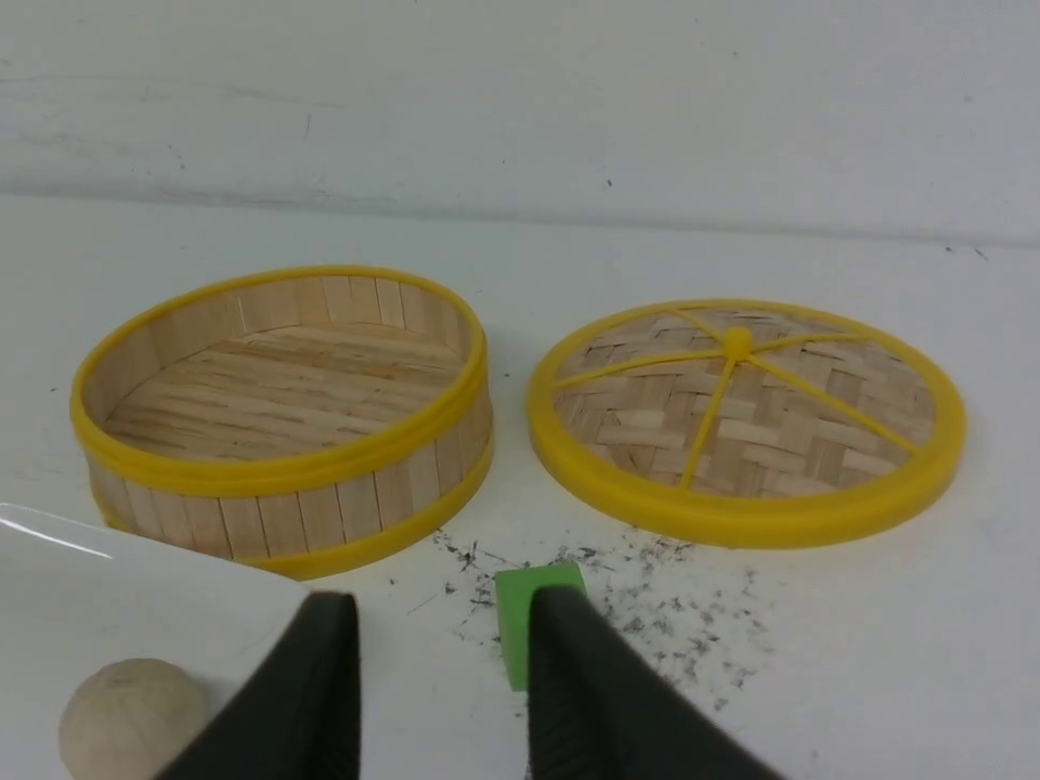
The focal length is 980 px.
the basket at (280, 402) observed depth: 55.5cm
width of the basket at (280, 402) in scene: 19.8cm
